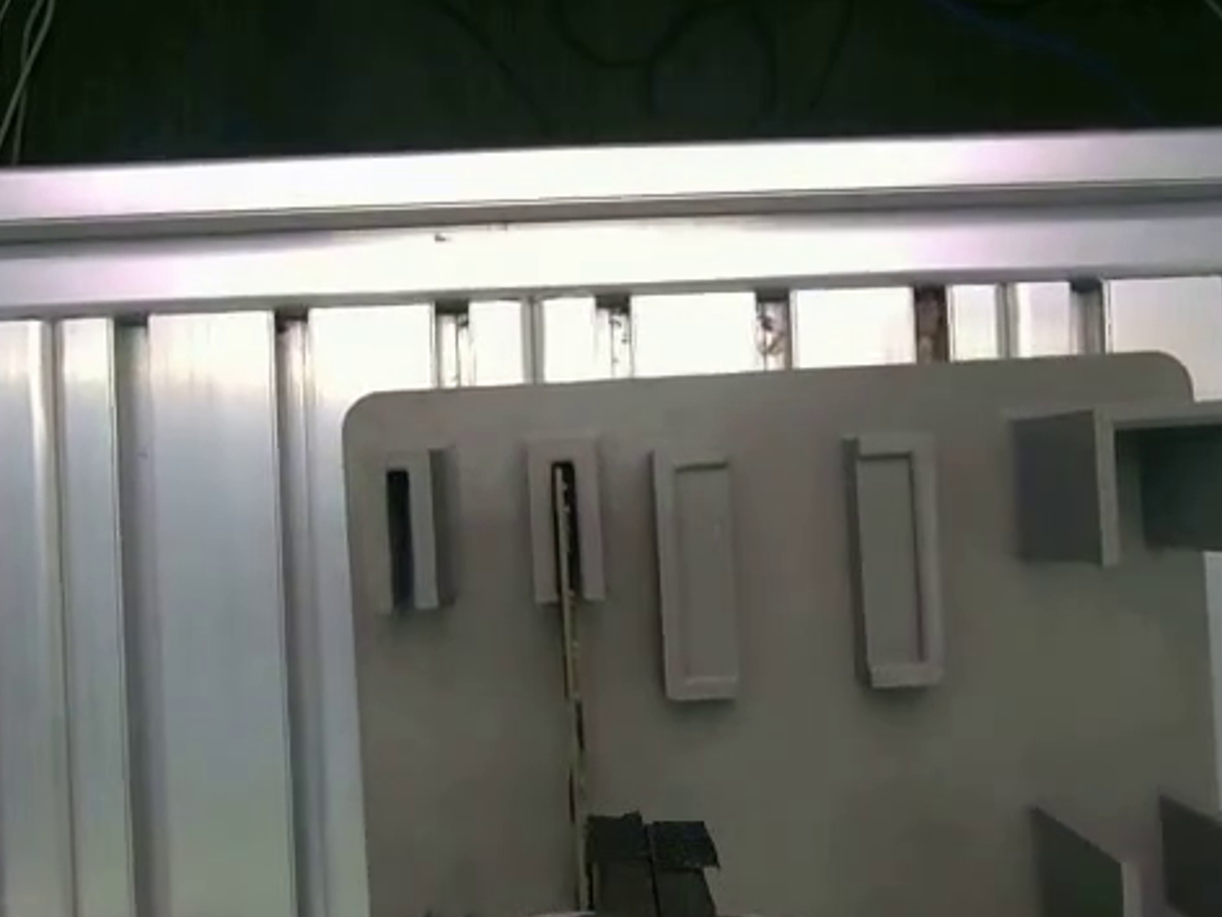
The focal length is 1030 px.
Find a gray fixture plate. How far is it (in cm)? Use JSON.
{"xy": [866, 809], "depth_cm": 24.6}
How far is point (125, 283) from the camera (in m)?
0.253
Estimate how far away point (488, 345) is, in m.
0.254
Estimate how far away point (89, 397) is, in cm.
25.2
